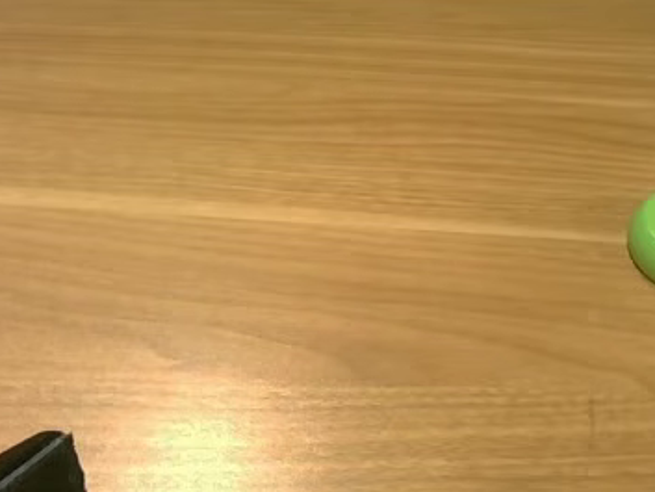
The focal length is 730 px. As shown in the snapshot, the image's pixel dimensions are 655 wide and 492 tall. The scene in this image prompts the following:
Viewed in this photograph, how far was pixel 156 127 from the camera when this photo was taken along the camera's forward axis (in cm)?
36.2

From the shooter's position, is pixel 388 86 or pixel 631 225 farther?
pixel 388 86

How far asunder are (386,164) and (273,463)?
0.157 m

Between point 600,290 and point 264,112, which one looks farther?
point 264,112

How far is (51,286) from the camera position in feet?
0.946

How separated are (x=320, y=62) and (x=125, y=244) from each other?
6.43 inches

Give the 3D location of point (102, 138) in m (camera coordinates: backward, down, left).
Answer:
(-0.355, -0.051, 0.105)

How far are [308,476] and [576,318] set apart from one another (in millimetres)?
117

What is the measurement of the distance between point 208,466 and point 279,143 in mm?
168

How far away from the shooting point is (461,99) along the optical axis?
0.379m

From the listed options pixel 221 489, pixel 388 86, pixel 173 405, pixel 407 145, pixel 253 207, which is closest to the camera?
pixel 221 489

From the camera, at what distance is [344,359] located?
26.0cm

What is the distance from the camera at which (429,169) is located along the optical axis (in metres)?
0.337

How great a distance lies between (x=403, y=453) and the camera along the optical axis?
0.233 metres

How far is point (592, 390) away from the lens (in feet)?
0.813

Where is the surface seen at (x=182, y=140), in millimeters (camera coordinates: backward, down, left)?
(-354, -50, 68)

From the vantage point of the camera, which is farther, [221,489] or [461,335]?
[461,335]

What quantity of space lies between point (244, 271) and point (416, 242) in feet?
0.234

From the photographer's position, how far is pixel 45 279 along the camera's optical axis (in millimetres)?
291

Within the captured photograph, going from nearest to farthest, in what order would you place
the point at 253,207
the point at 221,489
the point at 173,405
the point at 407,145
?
the point at 221,489, the point at 173,405, the point at 253,207, the point at 407,145

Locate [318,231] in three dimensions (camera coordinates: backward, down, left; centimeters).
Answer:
(-30.8, -0.6, 0.3)

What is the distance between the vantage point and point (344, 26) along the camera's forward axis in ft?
1.425

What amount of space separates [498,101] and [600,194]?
83 millimetres
